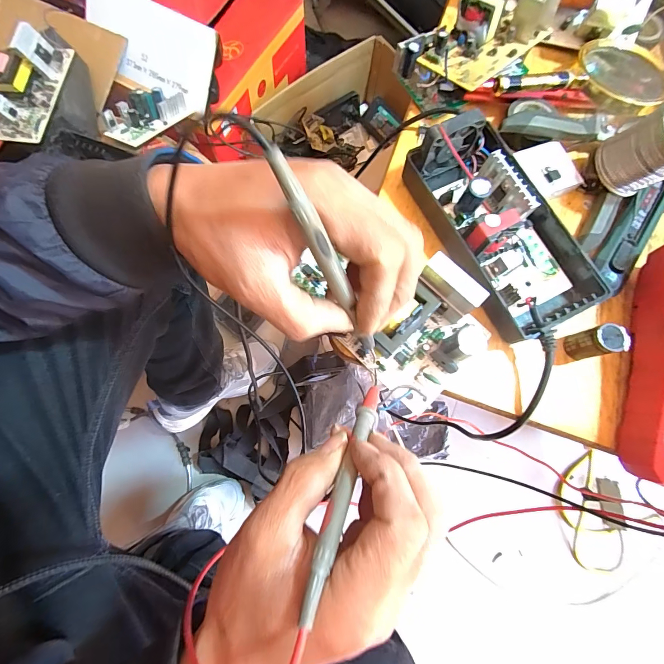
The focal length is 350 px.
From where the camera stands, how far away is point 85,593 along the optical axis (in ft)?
0.987

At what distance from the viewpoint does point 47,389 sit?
12.22 inches

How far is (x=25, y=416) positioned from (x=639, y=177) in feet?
1.856

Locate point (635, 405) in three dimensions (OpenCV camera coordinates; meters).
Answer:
(0.223, 0.054, 0.255)

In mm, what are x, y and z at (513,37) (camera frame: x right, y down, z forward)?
(164, -268, 315)

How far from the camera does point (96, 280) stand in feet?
0.720

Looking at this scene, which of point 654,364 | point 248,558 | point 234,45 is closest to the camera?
point 248,558

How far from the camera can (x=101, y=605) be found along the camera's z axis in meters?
0.305

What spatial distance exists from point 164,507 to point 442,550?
0.596m

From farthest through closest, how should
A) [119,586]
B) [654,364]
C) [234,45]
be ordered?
[234,45] → [119,586] → [654,364]

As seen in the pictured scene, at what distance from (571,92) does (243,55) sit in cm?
65.6

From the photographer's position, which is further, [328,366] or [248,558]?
[328,366]

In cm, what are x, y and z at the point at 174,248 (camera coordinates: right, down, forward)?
(-8.6, -4.5, 18.9)

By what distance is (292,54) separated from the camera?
798mm

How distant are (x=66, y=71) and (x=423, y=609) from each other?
45.33 inches

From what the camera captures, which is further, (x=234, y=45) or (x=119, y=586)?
(x=234, y=45)

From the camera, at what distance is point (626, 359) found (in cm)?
28.1

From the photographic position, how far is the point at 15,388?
304 mm

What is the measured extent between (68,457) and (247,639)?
0.867 ft

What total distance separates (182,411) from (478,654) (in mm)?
747

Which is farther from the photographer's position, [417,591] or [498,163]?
[417,591]

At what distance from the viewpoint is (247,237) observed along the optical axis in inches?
6.35

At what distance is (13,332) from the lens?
0.272 meters
